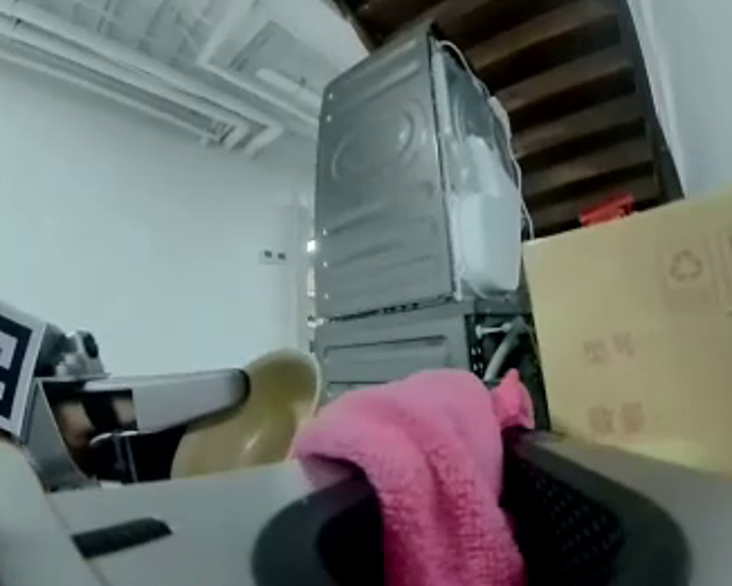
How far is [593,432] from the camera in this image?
11.33 inches

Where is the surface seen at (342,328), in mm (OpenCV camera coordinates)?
(-64, 96, 934)

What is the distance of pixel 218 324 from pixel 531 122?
2.272 m

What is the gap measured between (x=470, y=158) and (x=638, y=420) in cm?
75.4

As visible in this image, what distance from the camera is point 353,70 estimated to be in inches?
40.03

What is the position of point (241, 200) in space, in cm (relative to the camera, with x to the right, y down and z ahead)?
(-92.6, -64.4, 247.8)

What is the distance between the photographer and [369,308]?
868 mm

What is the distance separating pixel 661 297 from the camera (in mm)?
239

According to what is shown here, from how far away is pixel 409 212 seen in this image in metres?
0.796

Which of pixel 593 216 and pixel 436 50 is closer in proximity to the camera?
pixel 593 216

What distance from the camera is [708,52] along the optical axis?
0.516 meters

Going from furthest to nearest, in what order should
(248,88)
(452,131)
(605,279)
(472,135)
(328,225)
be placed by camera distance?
1. (248,88)
2. (328,225)
3. (472,135)
4. (452,131)
5. (605,279)

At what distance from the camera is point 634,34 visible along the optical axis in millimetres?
928

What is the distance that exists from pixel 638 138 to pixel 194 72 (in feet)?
8.755

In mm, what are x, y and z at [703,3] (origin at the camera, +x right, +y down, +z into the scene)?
(872, -820, 418)

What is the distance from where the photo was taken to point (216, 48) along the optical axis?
155.4cm

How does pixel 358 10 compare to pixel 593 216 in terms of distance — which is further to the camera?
pixel 358 10

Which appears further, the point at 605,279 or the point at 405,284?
the point at 405,284

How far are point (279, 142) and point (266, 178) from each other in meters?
0.363

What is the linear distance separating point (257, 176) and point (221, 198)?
1.178ft

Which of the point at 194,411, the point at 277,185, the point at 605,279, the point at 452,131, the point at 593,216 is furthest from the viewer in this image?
the point at 277,185

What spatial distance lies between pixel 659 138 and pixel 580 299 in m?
1.760

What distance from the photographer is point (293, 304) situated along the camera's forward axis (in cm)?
267.5
